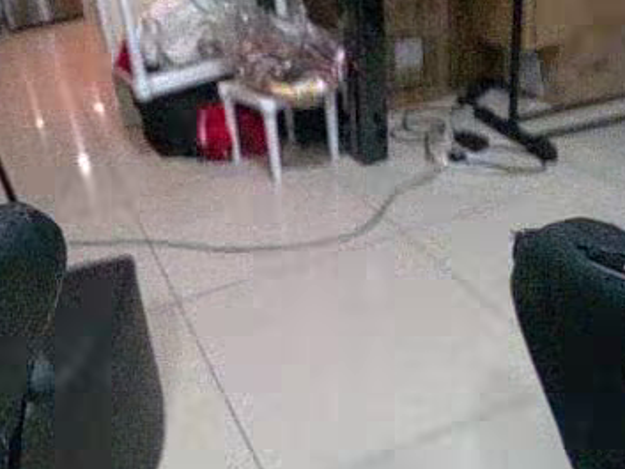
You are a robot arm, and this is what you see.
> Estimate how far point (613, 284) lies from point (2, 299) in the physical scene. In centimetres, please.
about 6.6 centimetres
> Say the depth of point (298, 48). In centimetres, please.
about 183.2 centimetres
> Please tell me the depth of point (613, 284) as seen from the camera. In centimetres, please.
about 8.2 centimetres
